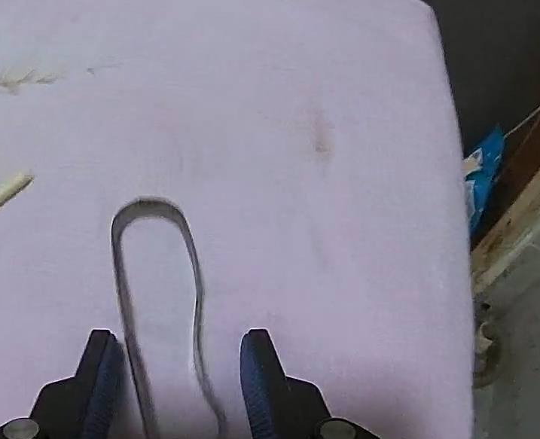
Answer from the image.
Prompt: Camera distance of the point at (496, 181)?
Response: The camera is 93.6 centimetres from the point at (496, 181).

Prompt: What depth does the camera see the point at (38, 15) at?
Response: Close to 20.7 centimetres.

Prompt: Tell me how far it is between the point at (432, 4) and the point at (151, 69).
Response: Looks like 88.4 centimetres.

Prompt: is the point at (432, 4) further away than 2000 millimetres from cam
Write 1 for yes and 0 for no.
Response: 0

